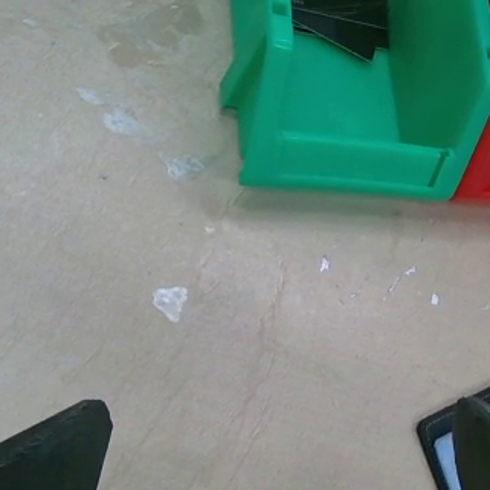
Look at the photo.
Does the green bin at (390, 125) appear on the right-hand side relative to the gripper? Write 1 for yes and 0 for no.
1
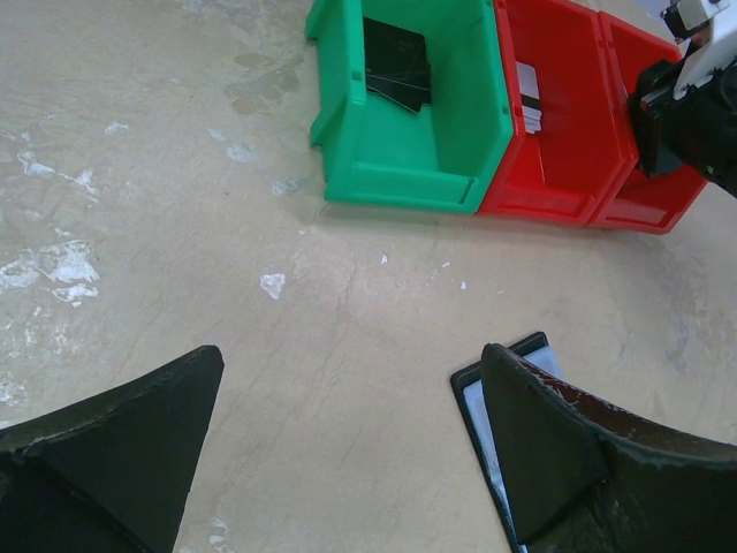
Does the green bin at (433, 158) appear on the right-hand side relative to the gripper? Write 1 for yes and 0 for no.
1
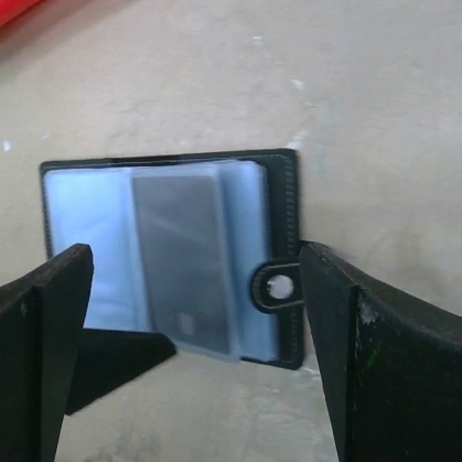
Does the card holder at (274, 168) appear on the right-hand side relative to the gripper? Write 1 for yes and 0 for no.
1
